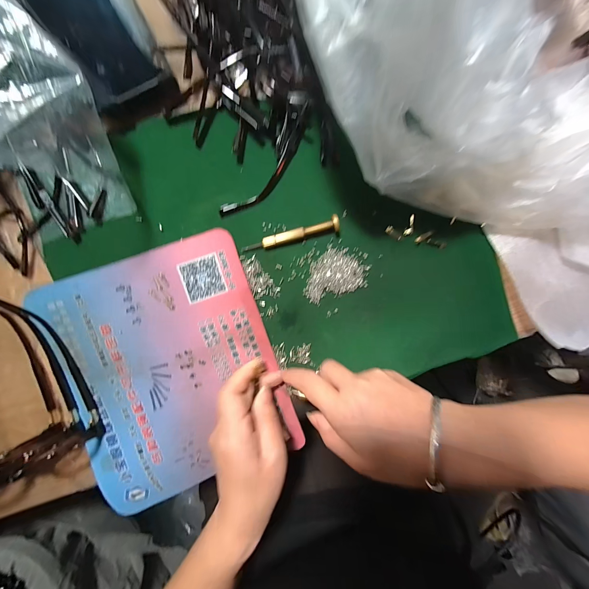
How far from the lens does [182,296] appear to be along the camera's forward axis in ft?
0.81

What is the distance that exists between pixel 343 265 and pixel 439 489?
18.2cm

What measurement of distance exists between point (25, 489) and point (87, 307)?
18.5cm

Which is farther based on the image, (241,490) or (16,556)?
(16,556)

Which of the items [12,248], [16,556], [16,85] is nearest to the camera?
[16,85]

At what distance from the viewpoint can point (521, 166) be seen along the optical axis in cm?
20.4

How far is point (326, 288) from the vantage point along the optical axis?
0.846 feet

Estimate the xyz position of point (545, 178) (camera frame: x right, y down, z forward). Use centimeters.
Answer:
(20.3, -9.4, 21.0)

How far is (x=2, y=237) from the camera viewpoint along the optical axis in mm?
233

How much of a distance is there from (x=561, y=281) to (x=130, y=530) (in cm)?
76.5

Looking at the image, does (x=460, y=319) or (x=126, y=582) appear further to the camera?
(x=126, y=582)

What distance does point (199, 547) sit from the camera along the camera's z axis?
218mm

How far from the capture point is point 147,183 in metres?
0.24

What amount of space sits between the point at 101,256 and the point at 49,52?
0.474 ft

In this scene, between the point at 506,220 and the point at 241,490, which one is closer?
the point at 241,490

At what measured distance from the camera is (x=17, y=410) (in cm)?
24.3

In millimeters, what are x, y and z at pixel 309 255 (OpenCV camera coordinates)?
(15, -38, 256)

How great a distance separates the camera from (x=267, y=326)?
256 mm

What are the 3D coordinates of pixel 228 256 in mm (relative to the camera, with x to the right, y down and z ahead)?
(-63, -35, 245)

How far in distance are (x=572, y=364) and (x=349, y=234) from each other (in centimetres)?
136.9

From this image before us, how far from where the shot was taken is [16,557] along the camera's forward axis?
355mm

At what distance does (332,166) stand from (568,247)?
0.804 ft

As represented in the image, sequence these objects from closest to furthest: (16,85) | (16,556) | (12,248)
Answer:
1. (16,85)
2. (12,248)
3. (16,556)
